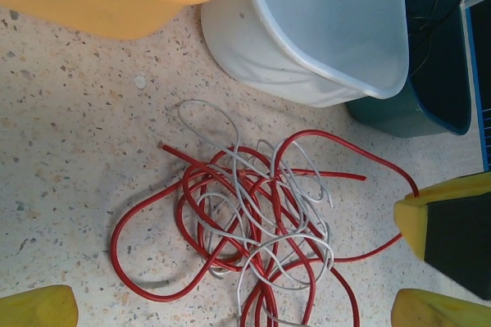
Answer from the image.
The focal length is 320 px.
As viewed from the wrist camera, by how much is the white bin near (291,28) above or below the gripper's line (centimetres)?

Up: 7.1 cm

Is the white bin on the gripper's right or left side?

Right

